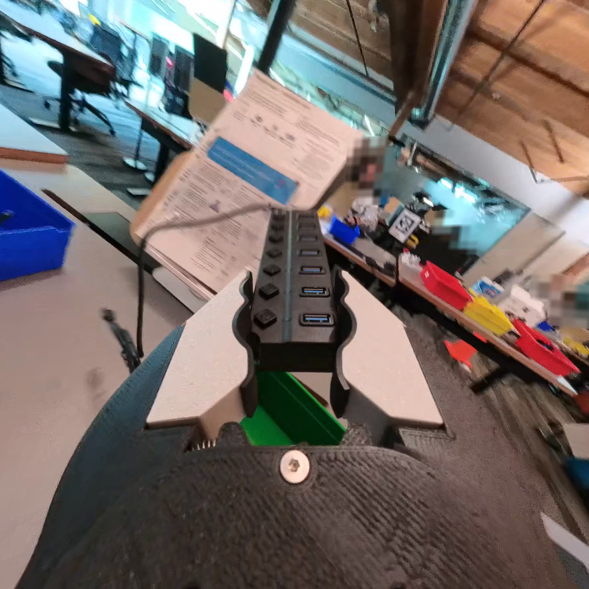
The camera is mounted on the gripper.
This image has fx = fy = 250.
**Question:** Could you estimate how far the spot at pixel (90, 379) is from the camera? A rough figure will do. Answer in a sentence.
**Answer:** The spot at pixel (90, 379) sits 0.4 meters from the camera.

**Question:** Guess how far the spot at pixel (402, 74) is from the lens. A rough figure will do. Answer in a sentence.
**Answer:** Seen from the camera, the spot at pixel (402, 74) lies at a depth of 4.0 meters.

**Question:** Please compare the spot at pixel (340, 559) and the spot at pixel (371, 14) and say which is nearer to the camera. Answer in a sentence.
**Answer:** Between the spot at pixel (340, 559) and the spot at pixel (371, 14), the lens is nearest to the spot at pixel (340, 559).

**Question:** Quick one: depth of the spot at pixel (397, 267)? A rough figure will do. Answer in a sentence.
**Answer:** Seen from the camera, the spot at pixel (397, 267) lies at a depth of 1.8 meters.

